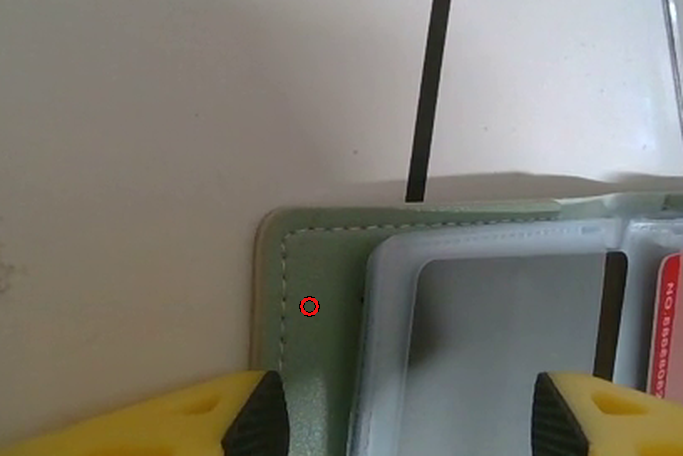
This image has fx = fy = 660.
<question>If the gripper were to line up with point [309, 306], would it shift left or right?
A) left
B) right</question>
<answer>A</answer>
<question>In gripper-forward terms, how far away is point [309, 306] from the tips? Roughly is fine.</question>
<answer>1 cm.</answer>
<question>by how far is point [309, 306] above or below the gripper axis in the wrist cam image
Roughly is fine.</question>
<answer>Up by 1 cm.</answer>
